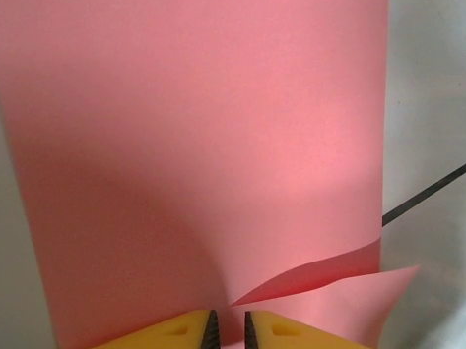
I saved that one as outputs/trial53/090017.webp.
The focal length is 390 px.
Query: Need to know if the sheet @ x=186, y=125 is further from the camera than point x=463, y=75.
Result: No
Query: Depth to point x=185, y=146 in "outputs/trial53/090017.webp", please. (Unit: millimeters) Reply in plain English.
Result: Point x=185, y=146 in "outputs/trial53/090017.webp" appears at a camera distance of 86 millimeters.
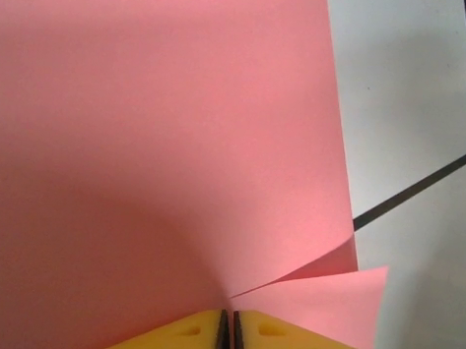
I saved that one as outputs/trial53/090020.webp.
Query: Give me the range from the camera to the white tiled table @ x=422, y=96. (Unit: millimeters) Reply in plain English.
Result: Seen from the camera, the white tiled table @ x=422, y=96 lies at a depth of 137 millimeters.
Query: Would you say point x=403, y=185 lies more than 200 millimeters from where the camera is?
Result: No
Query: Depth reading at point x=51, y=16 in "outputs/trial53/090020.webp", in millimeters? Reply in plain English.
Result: The distance from the camera to point x=51, y=16 in "outputs/trial53/090020.webp" is 74 millimeters.
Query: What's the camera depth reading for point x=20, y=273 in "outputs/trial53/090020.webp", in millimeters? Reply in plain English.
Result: The camera is separated from point x=20, y=273 in "outputs/trial53/090020.webp" by 71 millimeters.
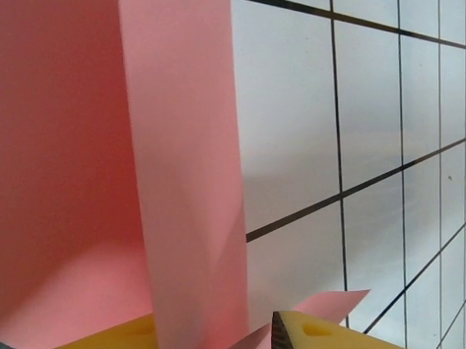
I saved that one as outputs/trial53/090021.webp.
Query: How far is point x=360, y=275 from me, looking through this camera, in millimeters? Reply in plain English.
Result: Point x=360, y=275 appears at a camera distance of 252 millimeters.
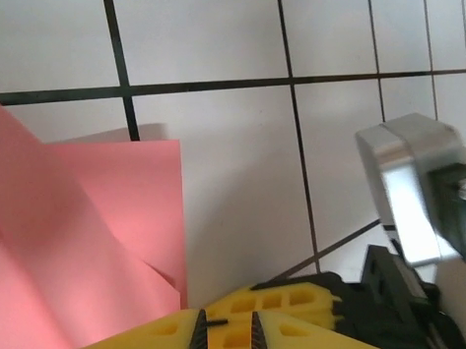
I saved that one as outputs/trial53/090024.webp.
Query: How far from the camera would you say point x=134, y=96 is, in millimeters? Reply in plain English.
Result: Point x=134, y=96 is at a depth of 148 millimeters.
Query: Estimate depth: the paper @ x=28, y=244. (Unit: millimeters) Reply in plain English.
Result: The distance between the lens and the paper @ x=28, y=244 is 121 millimeters.
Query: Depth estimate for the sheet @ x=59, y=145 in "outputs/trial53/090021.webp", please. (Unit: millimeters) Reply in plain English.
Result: The range from the camera to the sheet @ x=59, y=145 in "outputs/trial53/090021.webp" is 104 millimeters.
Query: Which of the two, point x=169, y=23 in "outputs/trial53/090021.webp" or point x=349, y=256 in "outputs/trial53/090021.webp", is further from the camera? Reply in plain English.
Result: Of point x=169, y=23 in "outputs/trial53/090021.webp" and point x=349, y=256 in "outputs/trial53/090021.webp", the one sitting further away is point x=349, y=256 in "outputs/trial53/090021.webp".
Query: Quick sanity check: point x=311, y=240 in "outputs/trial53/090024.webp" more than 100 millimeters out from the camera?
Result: Yes
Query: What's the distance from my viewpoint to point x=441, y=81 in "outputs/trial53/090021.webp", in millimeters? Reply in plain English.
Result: The camera sees point x=441, y=81 in "outputs/trial53/090021.webp" at a depth of 366 millimeters.
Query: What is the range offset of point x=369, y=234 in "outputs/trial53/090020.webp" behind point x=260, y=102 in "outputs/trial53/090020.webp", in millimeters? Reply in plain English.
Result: The range offset of point x=369, y=234 in "outputs/trial53/090020.webp" beyond point x=260, y=102 in "outputs/trial53/090020.webp" is 24 millimeters.
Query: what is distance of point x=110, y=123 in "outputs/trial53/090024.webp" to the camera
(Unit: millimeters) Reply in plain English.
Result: In camera coordinates, point x=110, y=123 in "outputs/trial53/090024.webp" has a depth of 142 millimeters.
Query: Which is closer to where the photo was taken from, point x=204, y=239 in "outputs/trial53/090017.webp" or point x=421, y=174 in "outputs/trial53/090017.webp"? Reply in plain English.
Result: Weighing point x=204, y=239 in "outputs/trial53/090017.webp" against point x=421, y=174 in "outputs/trial53/090017.webp" for camera distance, the nearer is point x=204, y=239 in "outputs/trial53/090017.webp".
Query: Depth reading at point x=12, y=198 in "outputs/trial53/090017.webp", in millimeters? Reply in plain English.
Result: Point x=12, y=198 in "outputs/trial53/090017.webp" appears at a camera distance of 66 millimeters.
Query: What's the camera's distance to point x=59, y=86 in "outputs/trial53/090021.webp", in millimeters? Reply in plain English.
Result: The camera depth at point x=59, y=86 in "outputs/trial53/090021.webp" is 104 millimeters.
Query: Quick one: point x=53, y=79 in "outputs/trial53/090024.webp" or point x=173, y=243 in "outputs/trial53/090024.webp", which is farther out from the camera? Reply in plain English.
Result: Of point x=173, y=243 in "outputs/trial53/090024.webp" and point x=53, y=79 in "outputs/trial53/090024.webp", the one sitting further away is point x=173, y=243 in "outputs/trial53/090024.webp".
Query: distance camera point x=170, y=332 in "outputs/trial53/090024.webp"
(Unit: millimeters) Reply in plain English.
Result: From where the picture was taken, point x=170, y=332 in "outputs/trial53/090024.webp" is about 78 millimeters away.
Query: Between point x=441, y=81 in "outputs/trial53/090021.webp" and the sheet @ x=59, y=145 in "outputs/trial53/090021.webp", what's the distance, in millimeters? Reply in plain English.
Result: The distance of point x=441, y=81 in "outputs/trial53/090021.webp" from the sheet @ x=59, y=145 in "outputs/trial53/090021.webp" is about 364 millimeters.
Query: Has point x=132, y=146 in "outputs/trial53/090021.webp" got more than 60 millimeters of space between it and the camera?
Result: Yes
